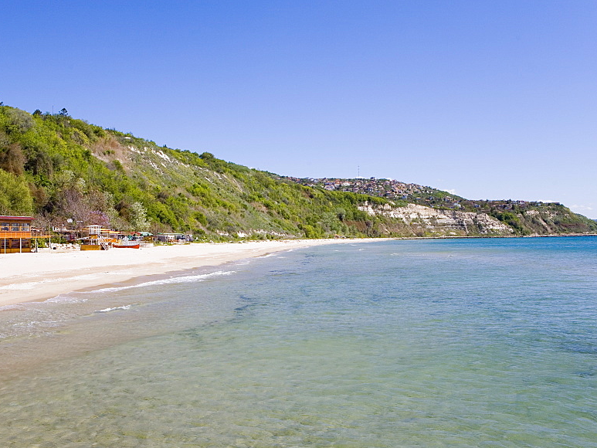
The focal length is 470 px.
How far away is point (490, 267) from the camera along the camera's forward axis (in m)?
31.7

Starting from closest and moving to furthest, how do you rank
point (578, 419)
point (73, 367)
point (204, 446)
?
1. point (204, 446)
2. point (578, 419)
3. point (73, 367)

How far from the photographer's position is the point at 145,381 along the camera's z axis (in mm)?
6714

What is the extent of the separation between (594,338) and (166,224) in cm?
5946

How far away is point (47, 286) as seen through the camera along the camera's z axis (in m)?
16.6

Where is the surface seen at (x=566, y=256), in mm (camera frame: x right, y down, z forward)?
(25453, 3051, 46894)

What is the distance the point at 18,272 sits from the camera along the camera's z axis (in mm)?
20008

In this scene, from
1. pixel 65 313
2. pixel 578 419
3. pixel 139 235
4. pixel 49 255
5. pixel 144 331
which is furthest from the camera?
pixel 139 235

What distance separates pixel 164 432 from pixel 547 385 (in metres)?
5.50

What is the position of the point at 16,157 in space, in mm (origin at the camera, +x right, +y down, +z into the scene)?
(-32329, -7563, 51765)

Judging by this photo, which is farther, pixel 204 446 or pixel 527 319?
pixel 527 319

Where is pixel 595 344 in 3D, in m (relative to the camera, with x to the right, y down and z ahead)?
(5.91, 2.41, 9.87)

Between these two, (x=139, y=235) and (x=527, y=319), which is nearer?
(x=527, y=319)

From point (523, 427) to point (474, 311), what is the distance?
333 inches

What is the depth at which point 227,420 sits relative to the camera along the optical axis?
5481mm

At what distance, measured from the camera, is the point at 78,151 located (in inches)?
2605

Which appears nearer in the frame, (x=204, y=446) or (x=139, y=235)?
(x=204, y=446)

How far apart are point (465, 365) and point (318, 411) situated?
339 centimetres

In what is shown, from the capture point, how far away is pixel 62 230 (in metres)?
46.0

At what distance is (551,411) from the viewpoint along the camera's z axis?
6.17 metres

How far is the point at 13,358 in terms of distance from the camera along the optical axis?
7.62 metres

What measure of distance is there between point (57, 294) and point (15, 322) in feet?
15.5

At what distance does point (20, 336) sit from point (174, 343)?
313cm
